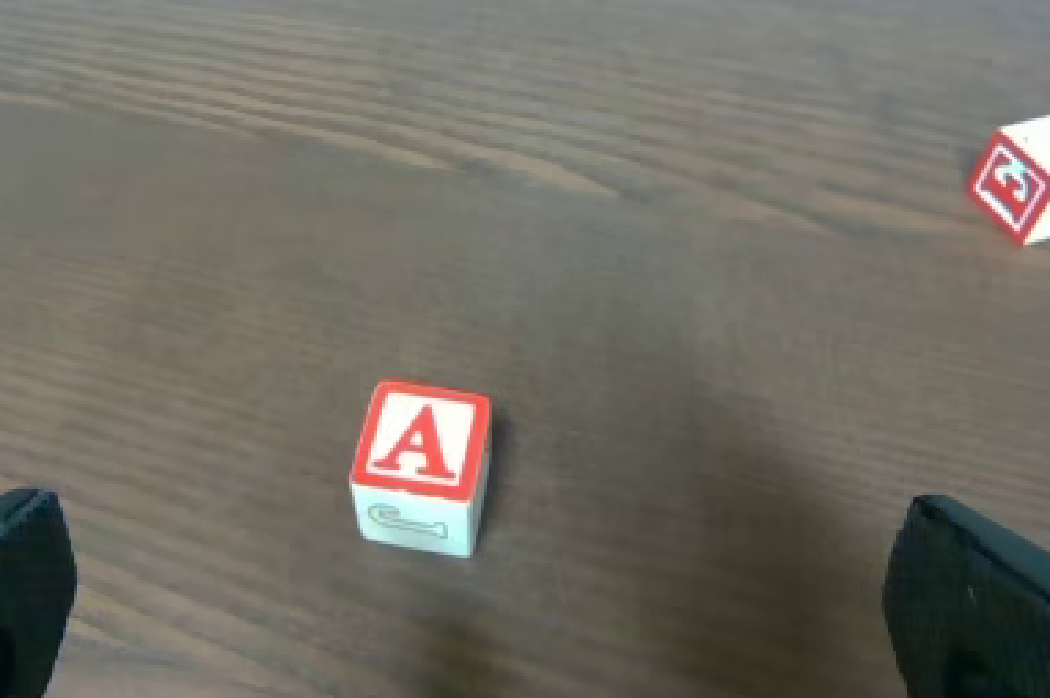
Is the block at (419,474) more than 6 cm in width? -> no
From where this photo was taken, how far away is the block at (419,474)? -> 21.3 cm
